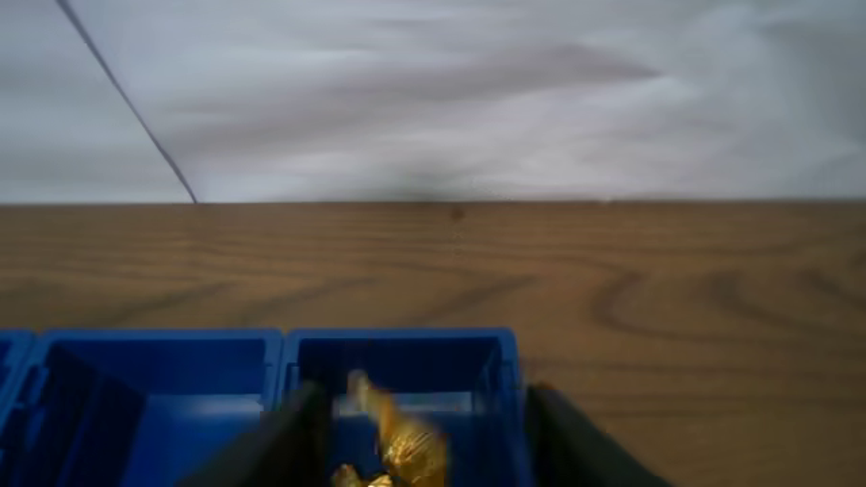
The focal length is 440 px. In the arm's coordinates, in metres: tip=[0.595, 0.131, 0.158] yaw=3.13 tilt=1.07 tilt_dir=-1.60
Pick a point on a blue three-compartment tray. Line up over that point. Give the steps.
Blue three-compartment tray: at (127, 403)
Where the gripper would land: (417, 458)
Error right in the image ≈ -0.148 m
Error up in the image ≈ 0.022 m
Image right, in the arm's axes = (cos(yaw), sin(yaw)) = (cos(3.13), sin(3.13)) = (-1.000, 0.012)
Image up, in the arm's axes = (-sin(yaw), cos(yaw)) = (-0.012, -1.000)
Move = error right × image right + error up × image up = -0.148 × (-1.000, 0.012) + 0.022 × (-0.012, -1.000) = (0.148, -0.024) m
New position = tip + move = (0.595, 0.131) + (0.148, -0.024) = (0.743, 0.107) m
Distance to move = √(0.148² + (-0.024)²) = 0.150 m
Lined up already (within 0.02 m)? 0.150 ≥ 0.02, so no
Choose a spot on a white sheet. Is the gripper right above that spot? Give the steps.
White sheet: at (311, 99)
Where the gripper would land: (417, 458)
Error right in the image ≈ -0.063 m
Error up in the image ≈ 0.158 m
Image right, in the arm's axes = (cos(yaw), sin(yaw)) = (cos(3.13), sin(3.13)) = (-1.000, 0.012)
Image up, in the arm's axes = (-sin(yaw), cos(yaw)) = (-0.012, -1.000)
Move = error right × image right + error up × image up = -0.063 × (-1.000, 0.012) + 0.158 × (-0.012, -1.000) = (0.061, -0.159) m
New position = tip + move = (0.595, 0.131) + (0.061, -0.159) = (0.656, -0.028) m
Distance to move = √(0.061² + (-0.159)²) = 0.170 m
Lined up (within 0.02 m)? 0.170 ≥ 0.02, so no
